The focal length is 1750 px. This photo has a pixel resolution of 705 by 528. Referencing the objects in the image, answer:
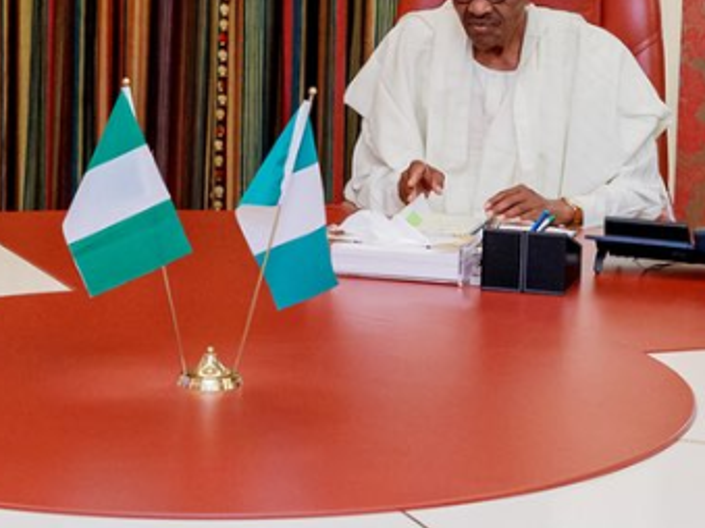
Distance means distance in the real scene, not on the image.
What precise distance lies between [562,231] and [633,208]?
2.71 feet

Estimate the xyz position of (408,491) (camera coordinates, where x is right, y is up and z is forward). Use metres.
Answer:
(0.05, -0.20, 1.55)

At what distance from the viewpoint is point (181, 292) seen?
2.45m

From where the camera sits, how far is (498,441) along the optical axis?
5.60ft

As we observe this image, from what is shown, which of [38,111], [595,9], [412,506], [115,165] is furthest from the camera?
[38,111]

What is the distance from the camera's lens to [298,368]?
1987 mm

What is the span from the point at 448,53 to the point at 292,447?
1.96 metres

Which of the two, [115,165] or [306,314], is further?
[306,314]

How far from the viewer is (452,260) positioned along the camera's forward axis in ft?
8.31

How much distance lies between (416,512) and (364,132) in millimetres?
2160

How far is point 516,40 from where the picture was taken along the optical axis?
350 cm

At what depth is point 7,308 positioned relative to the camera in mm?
2317

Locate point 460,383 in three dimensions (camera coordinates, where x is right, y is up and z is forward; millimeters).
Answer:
(119, -131, 1933)

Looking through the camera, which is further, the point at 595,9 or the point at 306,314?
the point at 595,9

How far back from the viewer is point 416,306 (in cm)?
238

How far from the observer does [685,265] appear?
2685 millimetres

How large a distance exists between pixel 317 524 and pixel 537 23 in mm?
2187

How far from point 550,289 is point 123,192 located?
0.83m

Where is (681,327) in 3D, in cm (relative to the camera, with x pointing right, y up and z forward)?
(43, -8, 226)

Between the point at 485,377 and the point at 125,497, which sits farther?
the point at 485,377

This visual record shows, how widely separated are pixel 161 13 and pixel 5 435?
3042mm

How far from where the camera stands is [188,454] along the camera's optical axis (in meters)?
1.66

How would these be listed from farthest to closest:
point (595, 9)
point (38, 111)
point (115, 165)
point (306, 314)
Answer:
point (38, 111)
point (595, 9)
point (306, 314)
point (115, 165)
